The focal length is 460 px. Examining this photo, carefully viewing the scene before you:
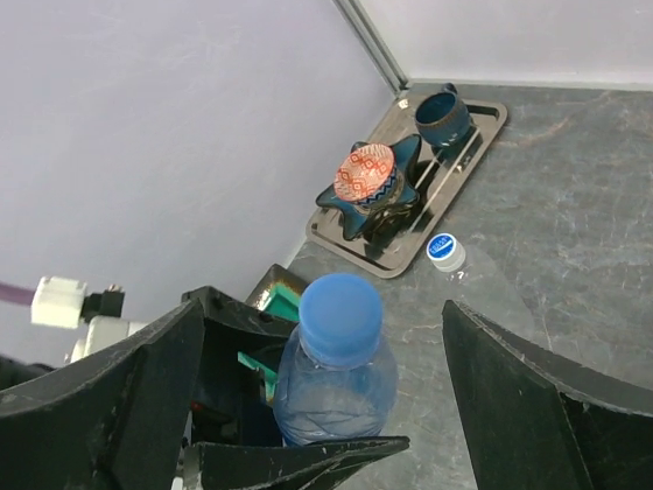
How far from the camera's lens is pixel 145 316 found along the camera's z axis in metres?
0.783

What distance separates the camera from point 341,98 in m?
0.913

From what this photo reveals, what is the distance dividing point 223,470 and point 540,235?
0.526 meters

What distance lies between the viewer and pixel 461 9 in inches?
28.49

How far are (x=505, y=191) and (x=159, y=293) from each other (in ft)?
1.923

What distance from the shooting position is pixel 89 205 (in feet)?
2.229

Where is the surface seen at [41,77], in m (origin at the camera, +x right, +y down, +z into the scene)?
(-0.378, -0.222, 0.601)

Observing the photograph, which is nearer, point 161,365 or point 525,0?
point 161,365

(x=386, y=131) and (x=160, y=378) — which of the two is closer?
(x=160, y=378)

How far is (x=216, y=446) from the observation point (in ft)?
0.674

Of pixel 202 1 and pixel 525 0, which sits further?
pixel 202 1

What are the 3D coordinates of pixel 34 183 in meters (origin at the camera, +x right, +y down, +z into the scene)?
(-0.404, -0.085, 0.628)

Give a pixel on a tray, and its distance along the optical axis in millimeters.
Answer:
(493, 117), 745 millimeters

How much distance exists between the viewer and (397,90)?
3.209 ft

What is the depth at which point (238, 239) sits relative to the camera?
2.804 ft

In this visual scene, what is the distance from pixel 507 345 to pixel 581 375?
1.8 centimetres

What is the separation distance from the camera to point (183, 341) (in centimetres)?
12.7

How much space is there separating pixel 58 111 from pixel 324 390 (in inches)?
23.60

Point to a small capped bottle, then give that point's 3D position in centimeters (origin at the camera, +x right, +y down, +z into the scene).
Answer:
(442, 250), at (10.6, 0.5, 41.5)
